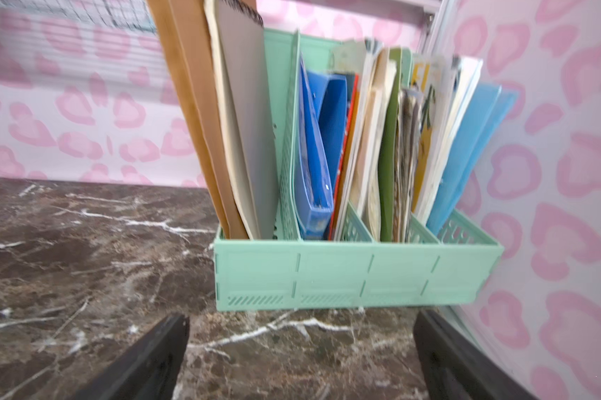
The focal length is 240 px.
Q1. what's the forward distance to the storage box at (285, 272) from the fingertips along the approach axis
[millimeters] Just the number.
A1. 123

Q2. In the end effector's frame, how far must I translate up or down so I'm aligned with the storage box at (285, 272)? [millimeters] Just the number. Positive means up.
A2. -94

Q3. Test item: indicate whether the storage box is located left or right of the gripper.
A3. left

